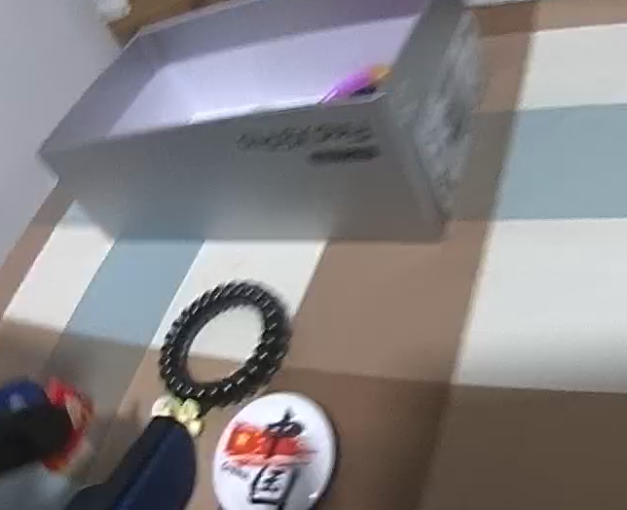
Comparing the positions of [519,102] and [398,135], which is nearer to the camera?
[398,135]

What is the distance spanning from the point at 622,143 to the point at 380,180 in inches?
3.61

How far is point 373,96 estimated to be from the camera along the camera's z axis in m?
0.165

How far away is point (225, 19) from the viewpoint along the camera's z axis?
0.921 ft

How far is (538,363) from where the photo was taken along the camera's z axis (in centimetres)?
15.8

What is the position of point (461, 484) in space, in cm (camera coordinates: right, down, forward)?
(3.7, 6.0, 14.6)

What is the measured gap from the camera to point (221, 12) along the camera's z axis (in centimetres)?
27.8

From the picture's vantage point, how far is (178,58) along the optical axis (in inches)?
12.31

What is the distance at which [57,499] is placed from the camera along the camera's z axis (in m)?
0.205

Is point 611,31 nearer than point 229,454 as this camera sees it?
No

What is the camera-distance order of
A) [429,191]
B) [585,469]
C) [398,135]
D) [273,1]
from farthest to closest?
[273,1] → [429,191] → [398,135] → [585,469]

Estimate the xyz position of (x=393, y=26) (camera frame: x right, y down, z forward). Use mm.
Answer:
(33, -100, 248)

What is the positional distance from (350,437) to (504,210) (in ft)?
0.306

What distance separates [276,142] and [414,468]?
0.358ft

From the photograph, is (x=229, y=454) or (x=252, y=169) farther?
(x=252, y=169)

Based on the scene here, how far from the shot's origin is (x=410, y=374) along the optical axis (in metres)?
0.175

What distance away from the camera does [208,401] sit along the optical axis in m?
0.196

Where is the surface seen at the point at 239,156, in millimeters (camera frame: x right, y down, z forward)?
(-26, -34, 206)

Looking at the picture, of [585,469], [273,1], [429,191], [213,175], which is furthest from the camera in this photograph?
[273,1]

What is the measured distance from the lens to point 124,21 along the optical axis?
1.119 m

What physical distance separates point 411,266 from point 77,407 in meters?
0.122

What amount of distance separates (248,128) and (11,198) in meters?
1.042
